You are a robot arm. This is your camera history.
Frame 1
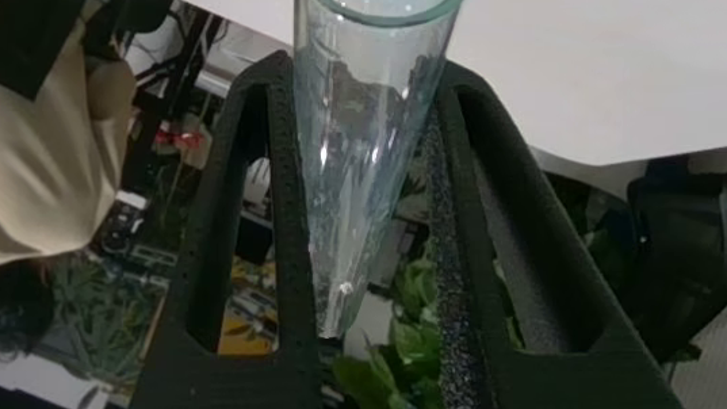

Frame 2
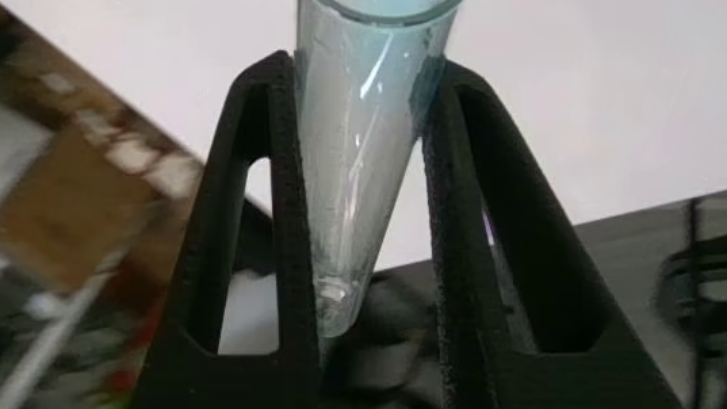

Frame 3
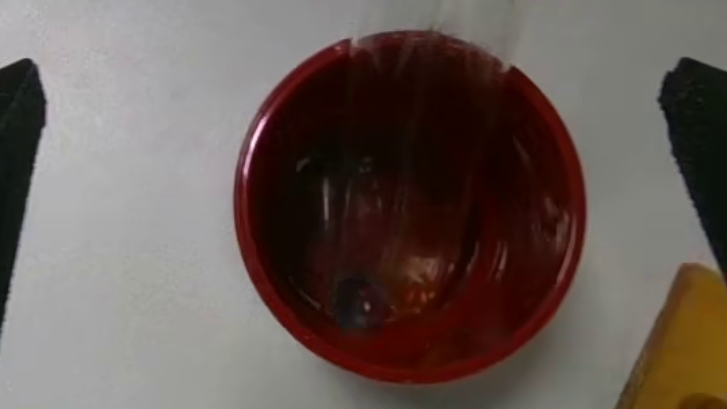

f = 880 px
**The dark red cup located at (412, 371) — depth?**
0.2 meters

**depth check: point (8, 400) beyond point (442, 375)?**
Yes

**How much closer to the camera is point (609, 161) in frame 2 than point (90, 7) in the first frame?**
1.2 meters

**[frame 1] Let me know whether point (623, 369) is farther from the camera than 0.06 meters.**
Yes

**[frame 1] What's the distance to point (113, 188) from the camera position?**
1.7 meters

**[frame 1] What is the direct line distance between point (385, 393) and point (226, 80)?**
1.1 meters

